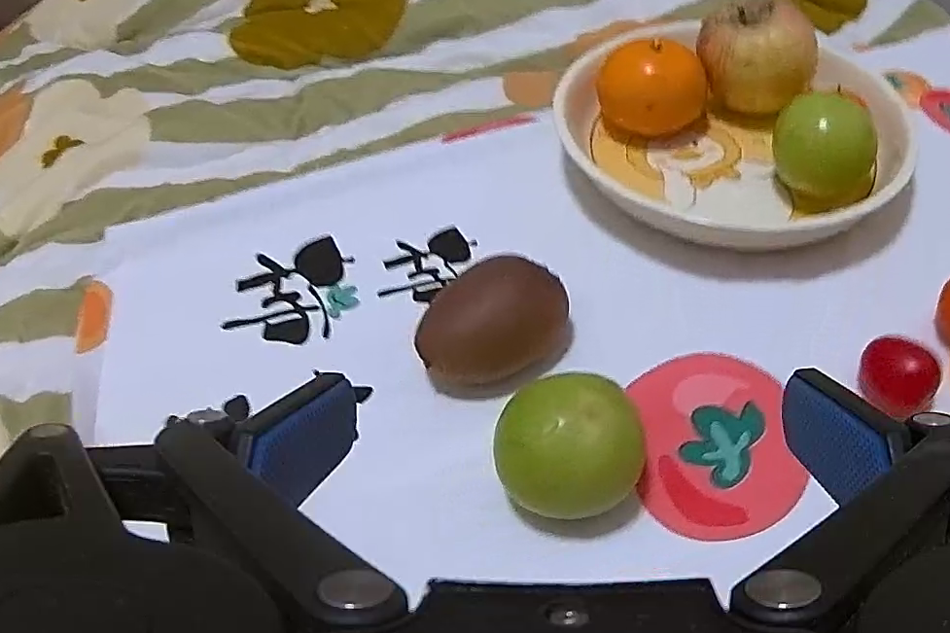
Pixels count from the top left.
The photo shows the orange near (652, 87), relative to the brown kiwi, on the right.
To reach the green apple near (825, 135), the orange near (652, 87) would have to move horizontally in the image, toward the right.
The side of the image the green fruit near (571, 434) must move toward to reach the green apple is the right.
